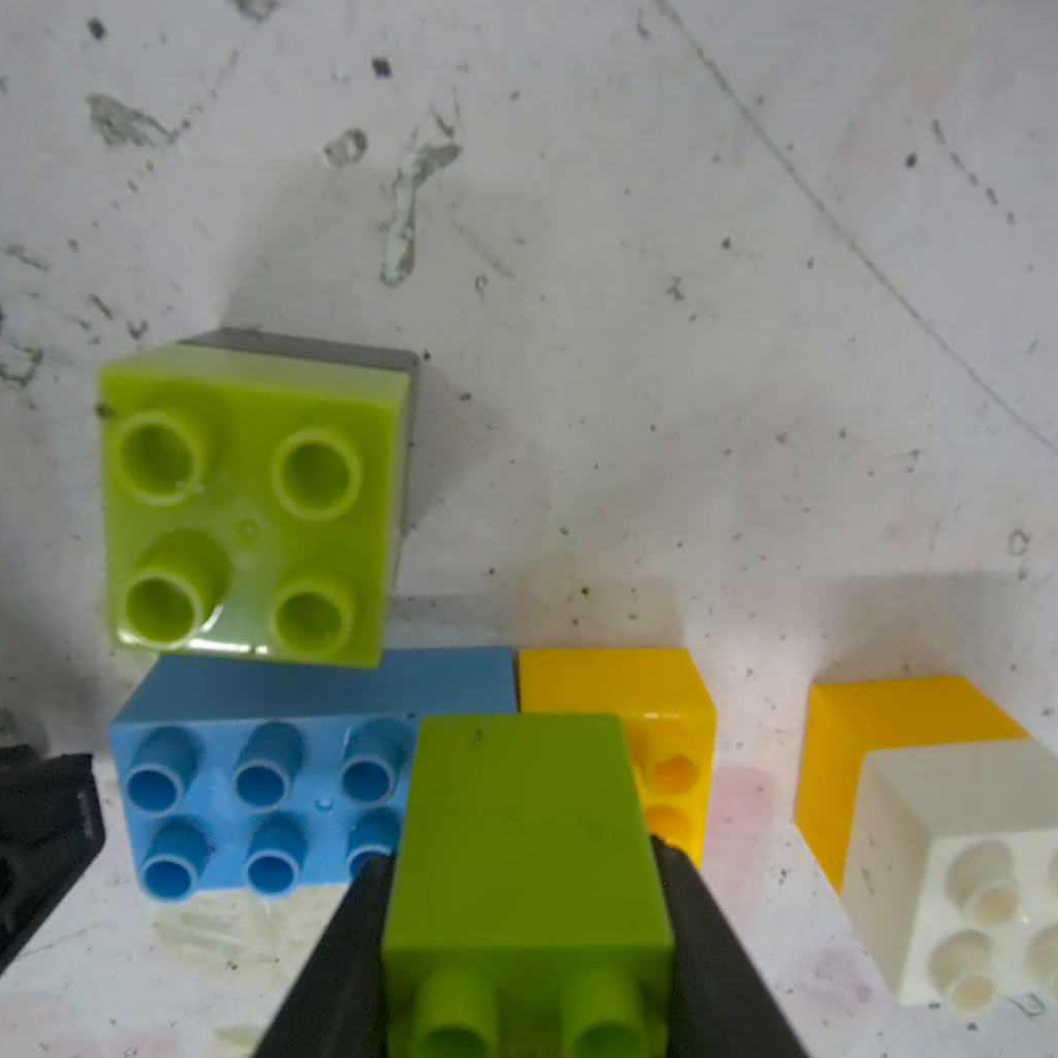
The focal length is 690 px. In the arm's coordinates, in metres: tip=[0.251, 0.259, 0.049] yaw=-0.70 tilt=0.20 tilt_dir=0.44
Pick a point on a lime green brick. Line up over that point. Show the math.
Lime green brick: pixel (526, 930)
Where the gripper would land: (519, 898)
Error right in the image ~ -0.001 m
Error up in the image ~ 0.007 m (measured in the arm's xy plane; from this camera angle, the point appears below the landing spot)
Image right, in the arm's axes = (cos(yaw), sin(yaw)) = (cos(-0.70), sin(-0.70)) = (0.765, -0.644)
Image up, in the arm's axes = (-sin(yaw), cos(yaw)) = (0.644, 0.765)
Move = error right * image right + error up * image up = -0.001 * (0.765, -0.644) + 0.007 * (0.644, 0.765) = (0.004, 0.006) m
New position = tip + move = (0.251, 0.259) + (0.004, 0.006) = (0.255, 0.265) m
Distance to move = sqrt(0.004**2 + 0.006**2) = 0.007 m
Lined up before the move (within 0.02 m)? 0.007 < 0.02, so yes
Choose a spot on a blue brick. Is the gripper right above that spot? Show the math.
Blue brick: pixel (288, 685)
Where the gripper would land: (519, 898)
Error right in the image ~ -0.035 m
Error up in the image ~ 0.019 m
Image right, in the arm's axes = (cos(yaw), sin(yaw)) = (cos(-0.70), sin(-0.70)) = (0.765, -0.644)
Image up, in the arm's axes = (-sin(yaw), cos(yaw)) = (0.644, 0.765)
Move = error right * image right + error up * image up = -0.035 * (0.765, -0.644) + 0.019 * (0.644, 0.765) = (-0.015, 0.037) m
New position = tip + move = (0.251, 0.259) + (-0.015, 0.037) = (0.236, 0.296) m
Distance to move = sqrt((-0.015)**2 + 0.037**2) = 0.040 m
Lined up (within 0.02 m)? 0.040 >= 0.02, so no
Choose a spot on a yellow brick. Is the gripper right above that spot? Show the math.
Yellow brick: pixel (604, 690)
Where the gripper would land: (519, 898)
Error right in the image ~ 0.016 m
Error up in the image ~ 0.014 m
Image right, in the arm's axes = (cos(yaw), sin(yaw)) = (cos(-0.70), sin(-0.70)) = (0.765, -0.644)
Image up, in the arm's axes = (-sin(yaw), cos(yaw)) = (0.644, 0.765)
Move = error right * image right + error up * image up = 0.016 * (0.765, -0.644) + 0.014 * (0.644, 0.765) = (0.021, 0.000) m
New position = tip + move = (0.251, 0.259) + (0.021, 0.000) = (0.272, 0.259) m
Distance to move = sqrt(0.021**2 + 0.000**2) = 0.021 m
Lined up (within 0.02 m)? 0.021 >= 0.02, so no
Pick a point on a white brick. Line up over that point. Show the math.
White brick: pixel (997, 856)
Where the gripper would land: (519, 898)
Error right in the image ~ 0.068 m
Error up in the image ~ 0.003 m
Image right, in the arm's axes = (cos(yaw), sin(yaw)) = (cos(-0.70), sin(-0.70)) = (0.765, -0.644)
Image up, in the arm's axes = (-sin(yaw), cos(yaw)) = (0.644, 0.765)
Move = error right * image right + error up * image up = 0.068 * (0.765, -0.644) + 0.003 * (0.644, 0.765) = (0.054, -0.041) m
New position = tip + move = (0.251, 0.259) + (0.054, -0.041) = (0.305, 0.218) m
Distance to move = sqrt(0.054**2 + (-0.041)**2) = 0.068 m
Lined up before the move (within 0.02 m)? 0.068 >= 0.02, so no
